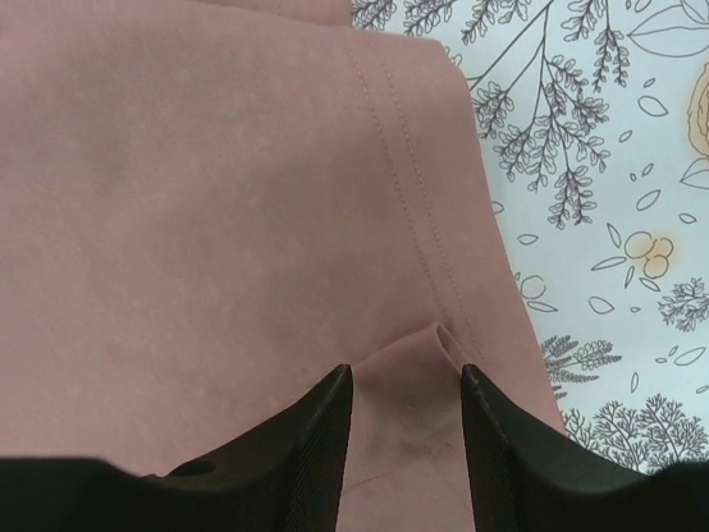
Should someone behind the camera, looking the same way, grab the floral cloth located at (x=649, y=127) with their right or left hand if they want to reach across their body?

left

After the wrist spins the camera 180 degrees about its viewing axis, where does the pink cloth located at (x=246, y=207) appear, left or right?

right

